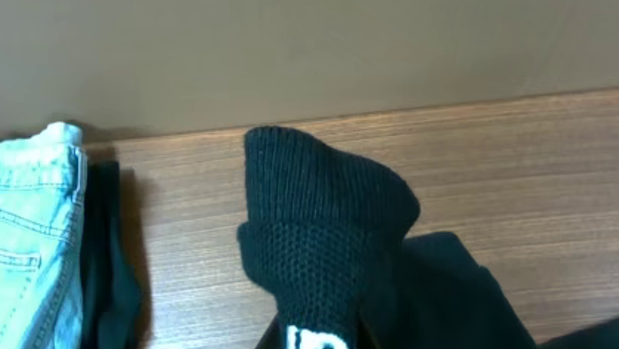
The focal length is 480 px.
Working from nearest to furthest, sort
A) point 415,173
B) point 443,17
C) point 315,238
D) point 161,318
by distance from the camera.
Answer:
point 315,238 < point 443,17 < point 161,318 < point 415,173

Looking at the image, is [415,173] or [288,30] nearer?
[288,30]

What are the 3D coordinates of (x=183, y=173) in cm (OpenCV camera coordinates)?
(-13.7, -0.1, 53.0)

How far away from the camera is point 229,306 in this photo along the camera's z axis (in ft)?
1.490

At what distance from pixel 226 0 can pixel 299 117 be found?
18.4 cm

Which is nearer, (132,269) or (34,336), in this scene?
(34,336)

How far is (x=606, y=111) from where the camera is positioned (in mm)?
492

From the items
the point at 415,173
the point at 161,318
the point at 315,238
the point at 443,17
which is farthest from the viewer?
the point at 415,173

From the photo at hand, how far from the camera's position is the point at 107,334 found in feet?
1.418

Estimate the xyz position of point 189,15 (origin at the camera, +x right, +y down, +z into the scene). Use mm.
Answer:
(-98, -130, 389)

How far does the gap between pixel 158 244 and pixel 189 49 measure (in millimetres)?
200

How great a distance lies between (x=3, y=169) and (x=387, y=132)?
1.292 ft

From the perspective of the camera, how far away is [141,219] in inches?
20.15

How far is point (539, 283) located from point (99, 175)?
445 mm

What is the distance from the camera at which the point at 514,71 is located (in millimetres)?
471

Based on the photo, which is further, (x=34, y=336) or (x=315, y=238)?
(x=34, y=336)

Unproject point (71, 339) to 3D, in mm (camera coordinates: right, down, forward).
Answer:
(-202, 139, 417)

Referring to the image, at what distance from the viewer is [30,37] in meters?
0.409

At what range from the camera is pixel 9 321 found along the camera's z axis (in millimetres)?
417

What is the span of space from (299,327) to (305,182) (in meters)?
0.026

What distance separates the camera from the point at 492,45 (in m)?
0.432

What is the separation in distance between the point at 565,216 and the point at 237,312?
32.1 centimetres

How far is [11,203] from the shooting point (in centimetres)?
46.5
